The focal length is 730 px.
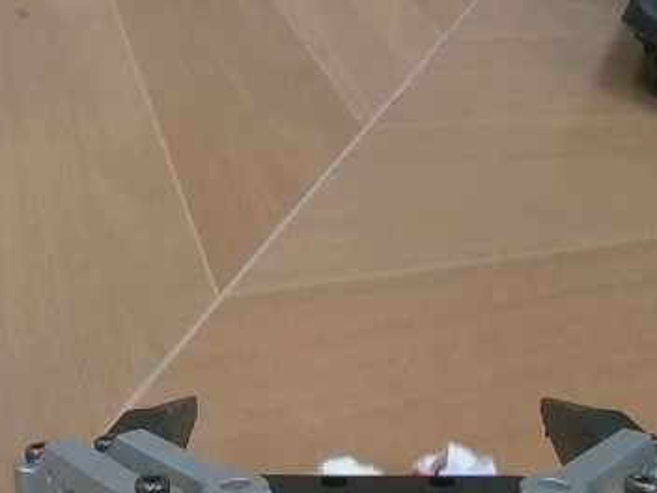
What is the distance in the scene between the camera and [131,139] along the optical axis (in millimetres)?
440

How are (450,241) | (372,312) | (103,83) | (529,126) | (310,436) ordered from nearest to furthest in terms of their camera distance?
(310,436), (372,312), (450,241), (103,83), (529,126)

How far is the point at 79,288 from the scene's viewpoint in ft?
1.121

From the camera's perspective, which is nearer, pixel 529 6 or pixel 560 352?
pixel 560 352

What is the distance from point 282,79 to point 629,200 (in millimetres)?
259

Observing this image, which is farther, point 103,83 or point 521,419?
point 103,83

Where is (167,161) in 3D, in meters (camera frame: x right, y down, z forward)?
(-0.095, -0.050, 0.429)

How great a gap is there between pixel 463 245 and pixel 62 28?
327 mm

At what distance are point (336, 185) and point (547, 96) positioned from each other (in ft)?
0.806

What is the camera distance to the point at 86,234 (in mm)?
370

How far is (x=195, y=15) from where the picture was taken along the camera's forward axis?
22.89 inches

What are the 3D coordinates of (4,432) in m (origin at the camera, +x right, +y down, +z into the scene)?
(-0.124, 0.071, 0.279)

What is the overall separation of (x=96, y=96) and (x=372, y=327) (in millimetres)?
242

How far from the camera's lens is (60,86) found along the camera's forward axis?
0.467 meters

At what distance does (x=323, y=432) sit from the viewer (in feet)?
1.011

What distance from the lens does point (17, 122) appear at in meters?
0.429

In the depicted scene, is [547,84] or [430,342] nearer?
[430,342]

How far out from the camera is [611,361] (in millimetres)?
377

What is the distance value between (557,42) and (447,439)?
0.492 meters

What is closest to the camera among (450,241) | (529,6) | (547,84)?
(450,241)

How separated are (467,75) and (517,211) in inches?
7.14

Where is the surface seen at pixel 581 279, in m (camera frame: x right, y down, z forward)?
(0.147, 0.019, 0.423)

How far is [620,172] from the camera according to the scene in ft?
1.721
